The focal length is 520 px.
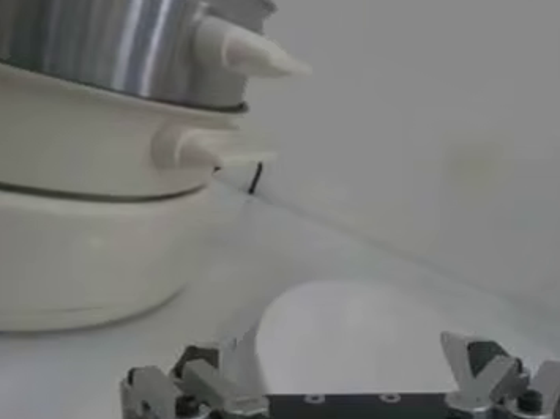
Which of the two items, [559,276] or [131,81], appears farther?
[559,276]

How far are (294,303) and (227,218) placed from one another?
0.763ft

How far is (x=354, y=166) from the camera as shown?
2.232 ft

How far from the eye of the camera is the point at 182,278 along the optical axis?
36.9 centimetres

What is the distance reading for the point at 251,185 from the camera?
0.719 meters

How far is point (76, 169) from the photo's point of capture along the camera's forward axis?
27.1cm

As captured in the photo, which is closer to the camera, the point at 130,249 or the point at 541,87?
the point at 130,249

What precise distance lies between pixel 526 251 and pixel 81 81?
1.895 ft

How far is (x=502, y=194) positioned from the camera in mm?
641

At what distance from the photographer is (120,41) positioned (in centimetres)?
26.1

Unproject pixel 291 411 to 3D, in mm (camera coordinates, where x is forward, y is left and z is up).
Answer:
(155, -3, -61)

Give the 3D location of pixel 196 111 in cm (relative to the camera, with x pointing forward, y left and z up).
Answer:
(29.8, 4.6, 5.5)

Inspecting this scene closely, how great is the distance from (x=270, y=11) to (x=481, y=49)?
0.376 m

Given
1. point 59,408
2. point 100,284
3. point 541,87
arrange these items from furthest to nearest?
point 541,87 → point 100,284 → point 59,408

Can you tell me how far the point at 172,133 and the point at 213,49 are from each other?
5.0 cm

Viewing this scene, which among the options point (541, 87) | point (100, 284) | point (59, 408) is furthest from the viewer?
point (541, 87)

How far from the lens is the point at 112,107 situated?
0.872 feet

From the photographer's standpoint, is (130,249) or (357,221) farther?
(357,221)

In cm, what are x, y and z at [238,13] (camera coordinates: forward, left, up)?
(31.3, 2.4, 11.6)

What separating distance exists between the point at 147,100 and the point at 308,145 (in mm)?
431

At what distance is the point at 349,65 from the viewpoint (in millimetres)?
665

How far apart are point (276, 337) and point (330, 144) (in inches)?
15.11

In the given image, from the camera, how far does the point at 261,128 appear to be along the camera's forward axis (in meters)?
0.700
